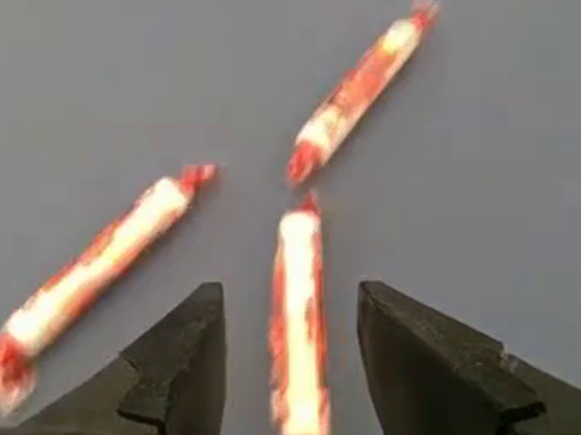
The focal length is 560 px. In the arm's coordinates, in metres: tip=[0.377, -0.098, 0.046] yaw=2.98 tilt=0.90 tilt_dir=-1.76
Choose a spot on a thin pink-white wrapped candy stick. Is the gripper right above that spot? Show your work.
Thin pink-white wrapped candy stick: at (294, 334)
Spot straight below the gripper: (271, 375)
Gap right in the picture ≈ 0.006 m
Gap up in the picture ≈ 0.010 m
Picture right, in the arm's axes = (cos(yaw), sin(yaw)) = (cos(2.98), sin(2.98)) = (-0.987, 0.161)
Picture up, in the arm's axes = (-sin(yaw), cos(yaw)) = (-0.161, -0.987)
Move = gap right × picture right + gap up × picture up = 0.006 × (-0.987, 0.161) + 0.010 × (-0.161, -0.987) = (-0.008, -0.009) m
Goal = tip + move = (0.377, -0.098) + (-0.008, -0.009) = (0.369, -0.107) m
Length of the move = √((-0.008)² + (-0.009)²) = 0.012 m
Lined up (within 0.02 m)? 0.012 < 0.02, so yes
